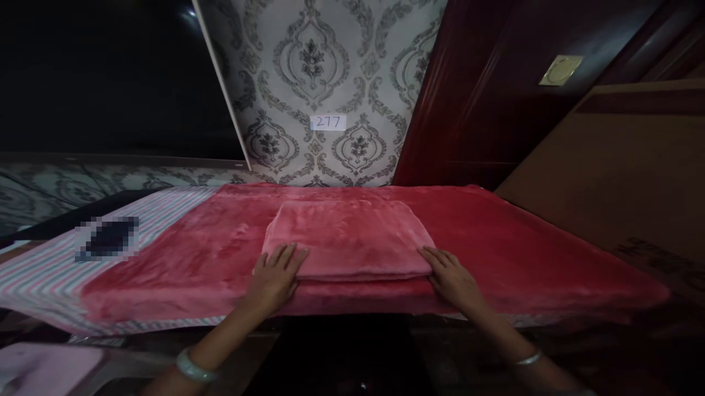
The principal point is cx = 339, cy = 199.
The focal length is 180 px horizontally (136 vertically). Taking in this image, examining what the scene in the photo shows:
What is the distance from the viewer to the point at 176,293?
0.355 metres

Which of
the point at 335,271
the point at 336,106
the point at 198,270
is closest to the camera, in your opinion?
the point at 335,271

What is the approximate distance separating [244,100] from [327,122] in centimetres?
28.0

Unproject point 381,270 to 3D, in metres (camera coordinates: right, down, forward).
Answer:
(0.084, 0.190, 0.357)

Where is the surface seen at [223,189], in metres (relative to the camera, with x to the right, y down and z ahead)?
(-0.483, -0.045, 0.735)

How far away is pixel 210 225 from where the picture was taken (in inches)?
20.68

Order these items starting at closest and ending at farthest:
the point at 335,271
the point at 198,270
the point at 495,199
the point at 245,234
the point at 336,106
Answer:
the point at 335,271, the point at 198,270, the point at 245,234, the point at 336,106, the point at 495,199

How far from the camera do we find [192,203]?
0.638m

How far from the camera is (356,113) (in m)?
0.619

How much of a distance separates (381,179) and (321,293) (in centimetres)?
63.3

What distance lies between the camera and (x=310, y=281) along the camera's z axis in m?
0.348

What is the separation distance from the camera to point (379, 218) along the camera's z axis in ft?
1.628

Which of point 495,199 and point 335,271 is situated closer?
point 335,271

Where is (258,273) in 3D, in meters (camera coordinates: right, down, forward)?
(-0.153, 0.187, 0.335)

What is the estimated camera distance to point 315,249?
389mm

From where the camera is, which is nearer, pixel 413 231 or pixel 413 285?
pixel 413 285

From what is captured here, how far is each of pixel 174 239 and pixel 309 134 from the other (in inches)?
23.30

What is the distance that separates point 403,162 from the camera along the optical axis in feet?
2.423

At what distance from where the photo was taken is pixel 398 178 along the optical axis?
800mm

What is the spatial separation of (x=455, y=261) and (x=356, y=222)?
0.243 metres

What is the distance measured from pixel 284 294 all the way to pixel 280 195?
0.475 meters

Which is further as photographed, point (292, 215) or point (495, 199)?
point (495, 199)

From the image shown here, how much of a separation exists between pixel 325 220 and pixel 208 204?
0.450m
